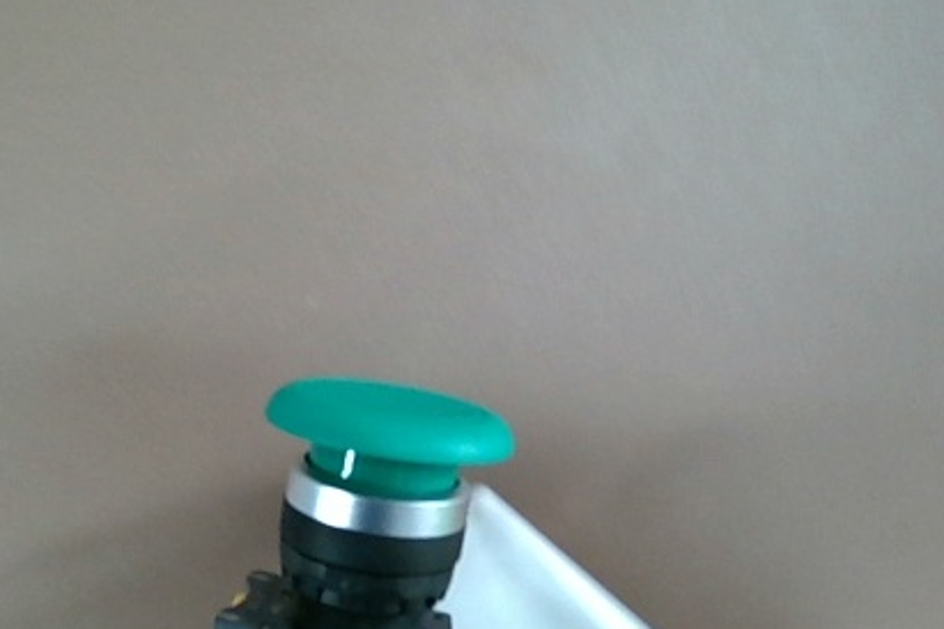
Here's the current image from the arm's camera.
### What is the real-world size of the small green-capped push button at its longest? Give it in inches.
1.4 inches

